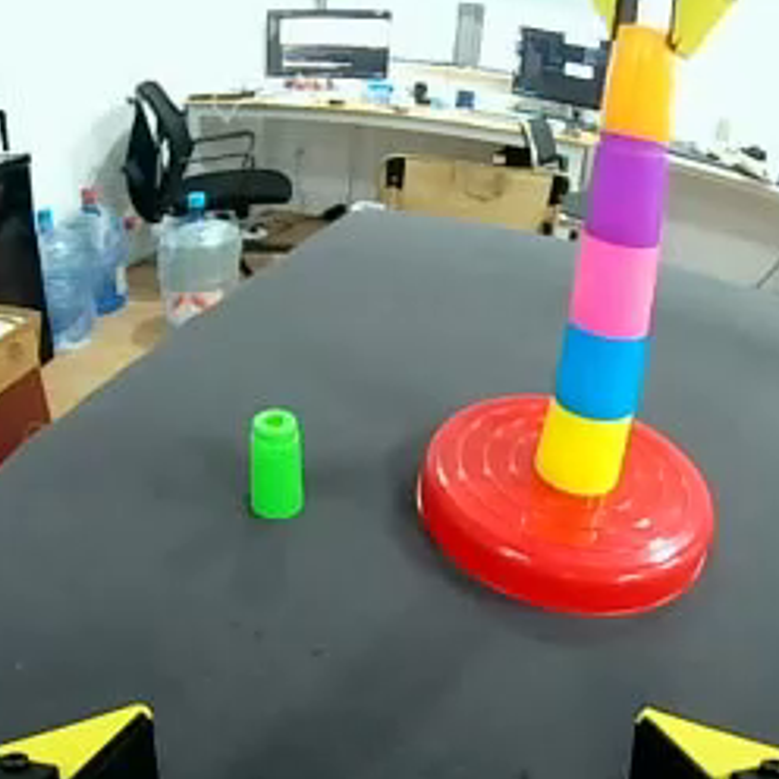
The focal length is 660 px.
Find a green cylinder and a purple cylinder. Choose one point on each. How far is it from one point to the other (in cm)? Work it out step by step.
Green cylinder: pixel (274, 428), depth ≈ 33.3 cm
Purple cylinder: pixel (632, 168), depth ≈ 25.6 cm
Offset in the image plane ≈ 20.1 cm
Depth offset = 33.3 - 25.6 = 7.7 cm
Distance = √(offset in the image plane² + depth offset²) = √(20.1² + 7.7²) = 21.5 cm
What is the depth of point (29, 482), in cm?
35.8
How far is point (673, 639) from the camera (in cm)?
30.5
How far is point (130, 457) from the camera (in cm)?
39.0
